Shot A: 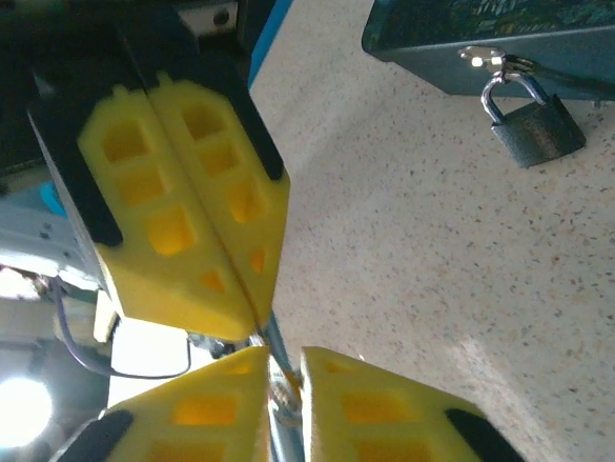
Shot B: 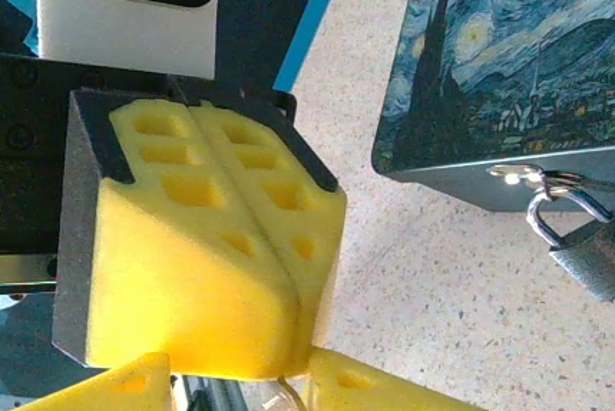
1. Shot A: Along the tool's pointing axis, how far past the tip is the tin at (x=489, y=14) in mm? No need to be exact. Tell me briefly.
Around 123 mm to go.
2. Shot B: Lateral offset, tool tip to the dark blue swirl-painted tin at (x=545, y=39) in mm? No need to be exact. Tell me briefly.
Around 114 mm right.
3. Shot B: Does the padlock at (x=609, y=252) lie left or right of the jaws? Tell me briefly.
right
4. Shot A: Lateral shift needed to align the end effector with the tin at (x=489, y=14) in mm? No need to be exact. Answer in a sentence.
It's 86 mm right.
